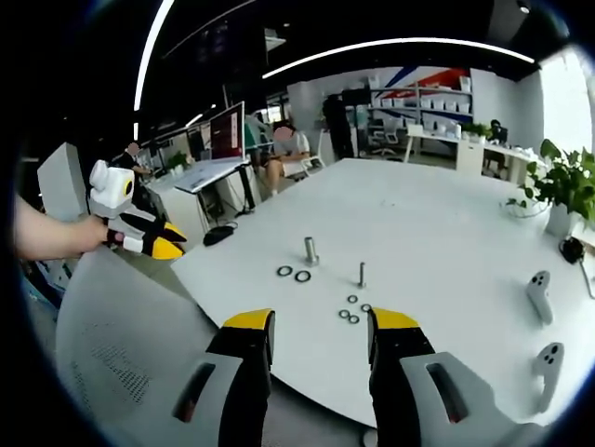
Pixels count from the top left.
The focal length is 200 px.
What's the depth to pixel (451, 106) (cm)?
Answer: 318.9
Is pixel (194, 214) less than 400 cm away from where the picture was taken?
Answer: Yes
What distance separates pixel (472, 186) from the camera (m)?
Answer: 0.651
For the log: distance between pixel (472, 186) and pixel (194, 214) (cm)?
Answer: 234.4
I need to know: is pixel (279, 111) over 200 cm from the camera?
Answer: Yes
